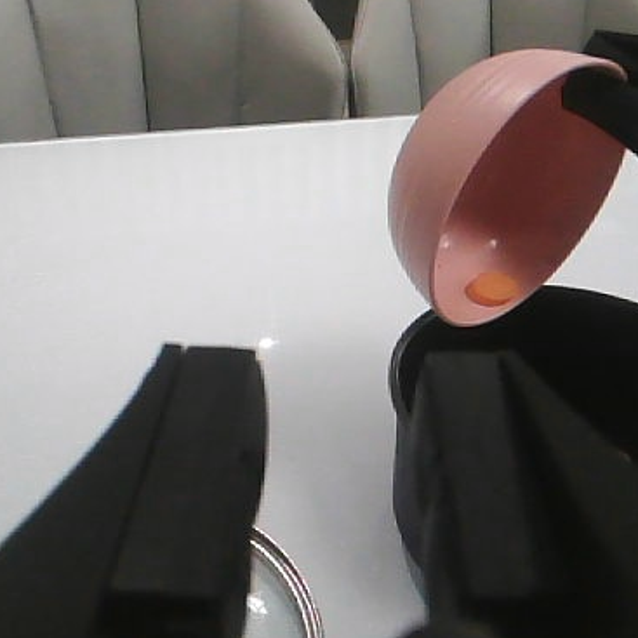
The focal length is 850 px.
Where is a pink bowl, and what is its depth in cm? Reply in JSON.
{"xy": [501, 179], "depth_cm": 42.2}
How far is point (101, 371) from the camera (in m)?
0.533
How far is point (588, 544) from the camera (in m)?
0.075
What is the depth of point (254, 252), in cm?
66.7
